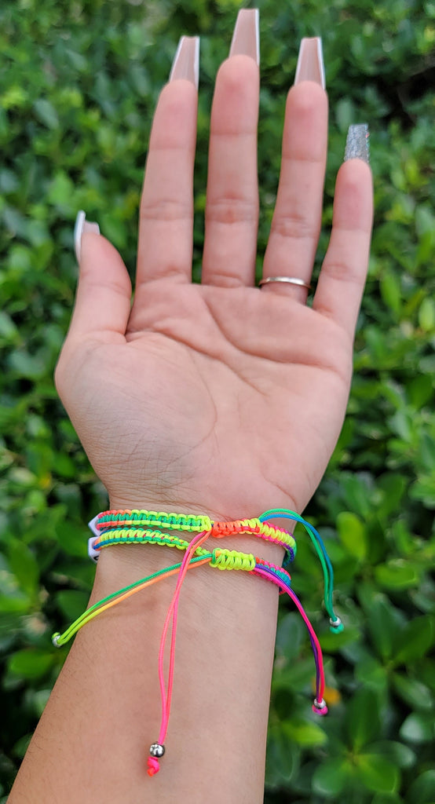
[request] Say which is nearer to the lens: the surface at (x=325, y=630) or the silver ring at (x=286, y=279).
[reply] That would be the surface at (x=325, y=630).
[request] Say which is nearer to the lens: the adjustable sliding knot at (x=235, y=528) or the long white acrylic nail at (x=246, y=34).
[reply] That would be the adjustable sliding knot.
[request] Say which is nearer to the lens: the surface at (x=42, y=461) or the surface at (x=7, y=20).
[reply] That would be the surface at (x=42, y=461).
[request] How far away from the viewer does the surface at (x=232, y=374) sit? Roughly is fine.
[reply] It's about 242 mm away.
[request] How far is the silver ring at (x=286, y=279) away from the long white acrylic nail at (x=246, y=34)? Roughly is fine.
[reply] I get 89 mm.
